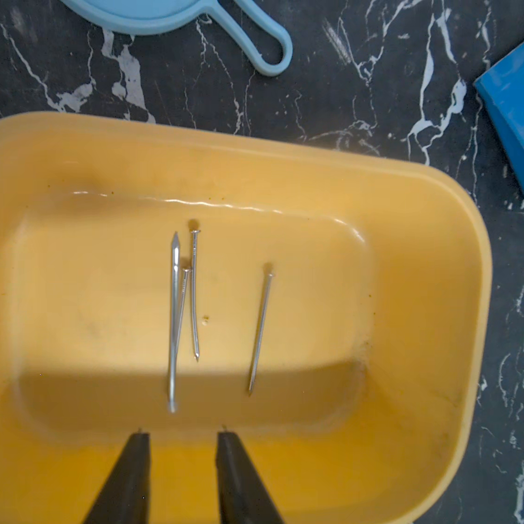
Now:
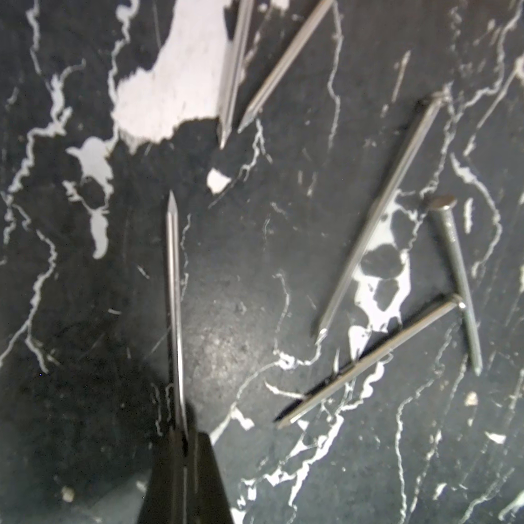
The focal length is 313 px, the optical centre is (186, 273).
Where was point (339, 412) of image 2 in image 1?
out of view
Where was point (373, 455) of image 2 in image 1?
out of view
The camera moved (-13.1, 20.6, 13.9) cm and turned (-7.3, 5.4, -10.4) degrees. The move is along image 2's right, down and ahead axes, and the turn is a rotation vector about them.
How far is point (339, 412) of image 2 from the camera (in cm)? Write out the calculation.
In image 1: out of view, so can't triangulate
Estimated depth ≈ 10.6 cm
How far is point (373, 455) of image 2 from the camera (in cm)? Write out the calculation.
In image 1: out of view, so can't triangulate
Estimated depth ≈ 11.6 cm
